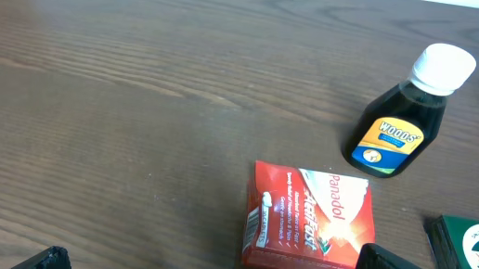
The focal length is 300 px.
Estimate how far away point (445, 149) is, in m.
0.287
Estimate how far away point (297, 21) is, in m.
0.426
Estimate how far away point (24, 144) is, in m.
0.268
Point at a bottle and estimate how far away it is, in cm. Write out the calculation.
Pixel: (396, 129)
Edge pixels: (390, 89), (436, 135)
Size in pixels = √((436 - 390)² + (135 - 89)²) = 65 px
Real size ≈ 4.7 cm
Depth = focal length · real size / size in pixels = 300 · 4.7 / 65 = 21.7 cm
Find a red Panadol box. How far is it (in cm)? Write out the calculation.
Pixel: (308, 231)
Edge pixels: (247, 212), (374, 234)
Size in pixels = √((374 - 247)² + (234 - 212)²) = 129 px
Real size ≈ 8.3 cm
Depth = focal length · real size / size in pixels = 300 · 8.3 / 129 = 19.3 cm
